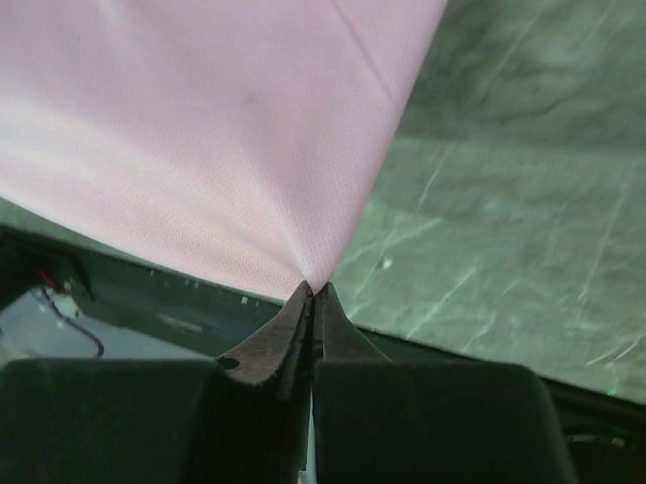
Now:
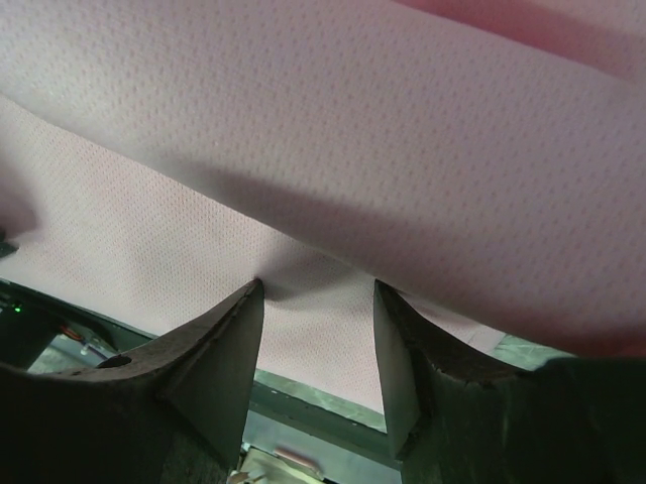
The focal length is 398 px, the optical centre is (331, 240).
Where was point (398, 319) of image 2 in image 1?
on the gripper
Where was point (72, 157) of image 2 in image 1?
out of view
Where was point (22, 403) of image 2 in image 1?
on the gripper
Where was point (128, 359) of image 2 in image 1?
on the gripper
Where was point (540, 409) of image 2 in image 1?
on the gripper
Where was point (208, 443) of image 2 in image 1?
on the gripper
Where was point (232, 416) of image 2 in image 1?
on the gripper
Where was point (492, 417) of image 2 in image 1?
on the gripper
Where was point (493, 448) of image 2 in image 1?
on the gripper
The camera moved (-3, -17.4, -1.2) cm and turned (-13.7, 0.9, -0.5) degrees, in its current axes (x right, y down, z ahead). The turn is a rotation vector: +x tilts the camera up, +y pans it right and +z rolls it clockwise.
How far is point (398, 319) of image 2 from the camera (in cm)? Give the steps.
In image 1: it moves with the camera, so can't triangulate
Depth by eye ~ 10.3 cm
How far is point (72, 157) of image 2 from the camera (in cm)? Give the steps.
In image 1: out of view, so can't triangulate
Depth by eye ~ 13.8 cm
